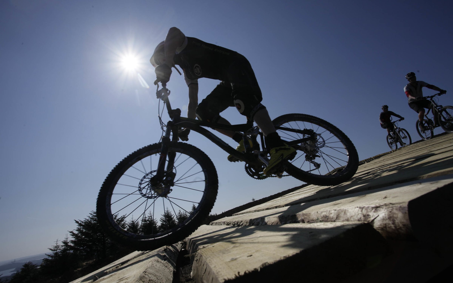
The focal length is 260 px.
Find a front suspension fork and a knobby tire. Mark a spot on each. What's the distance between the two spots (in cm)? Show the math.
Front suspension fork: at (166, 155), depth ≈ 144.7 cm
Knobby tire: at (170, 233), depth ≈ 123.1 cm
Offset in the image plane ≈ 37.2 cm
Depth offset = 144.7 - 123.1 = 21.6 cm
Total distance = √(offset in the image plane² + depth offset²) = √(37.2² + 21.6²) = 43.0 cm
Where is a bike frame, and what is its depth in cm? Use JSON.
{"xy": [212, 138], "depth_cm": 156.2}
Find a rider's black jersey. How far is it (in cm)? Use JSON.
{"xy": [204, 59], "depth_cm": 174.0}
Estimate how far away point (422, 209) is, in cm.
58.2
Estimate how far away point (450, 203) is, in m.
0.60
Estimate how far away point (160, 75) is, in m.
1.64
